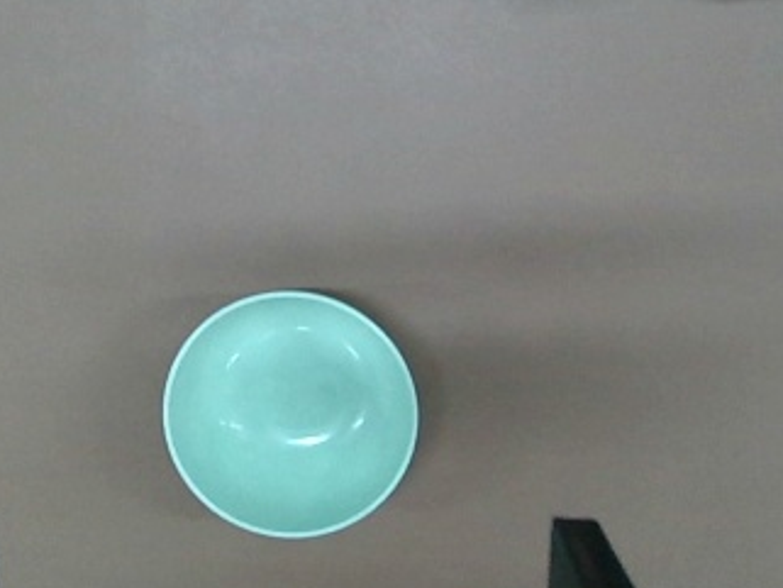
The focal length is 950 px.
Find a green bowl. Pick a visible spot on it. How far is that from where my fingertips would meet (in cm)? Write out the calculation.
Where the fingertips would meet: pixel (280, 537), depth ≈ 16.4 cm
Green bowl: pixel (291, 413), depth ≈ 54.4 cm
Ahead = object depth - fingertip depth = 54.4 - 16.4 = 38.0 cm
Right of the fingertips ≈ -1.9 cm
Down from the fingertips ≈ 6.7 cm
Straight-line distance = √(ahead² + right² + down²) = √(38.0² + (-1.9)² + 6.7²) = 38.6 cm
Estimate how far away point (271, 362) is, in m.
0.542
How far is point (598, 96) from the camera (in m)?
0.525
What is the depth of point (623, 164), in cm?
52.8
